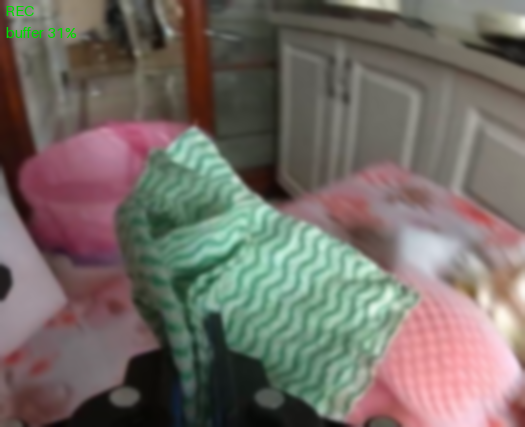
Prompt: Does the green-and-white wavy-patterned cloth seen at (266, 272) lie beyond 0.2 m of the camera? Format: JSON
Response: {"value": false}

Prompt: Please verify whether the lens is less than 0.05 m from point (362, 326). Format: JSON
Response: {"value": false}

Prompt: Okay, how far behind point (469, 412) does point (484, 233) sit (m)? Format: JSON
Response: {"value_m": 0.234}

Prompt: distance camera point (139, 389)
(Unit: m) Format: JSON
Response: {"value_m": 0.076}

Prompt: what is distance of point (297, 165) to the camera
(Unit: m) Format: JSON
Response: {"value_m": 1.341}

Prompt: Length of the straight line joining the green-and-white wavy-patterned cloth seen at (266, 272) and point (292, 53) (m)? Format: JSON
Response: {"value_m": 1.187}

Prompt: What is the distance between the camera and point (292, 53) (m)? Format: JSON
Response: {"value_m": 1.171}

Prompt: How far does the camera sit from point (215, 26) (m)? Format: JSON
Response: {"value_m": 1.275}

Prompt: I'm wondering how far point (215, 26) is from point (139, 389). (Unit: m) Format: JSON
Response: {"value_m": 1.421}

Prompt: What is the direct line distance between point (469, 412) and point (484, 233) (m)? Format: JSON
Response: {"value_m": 0.297}

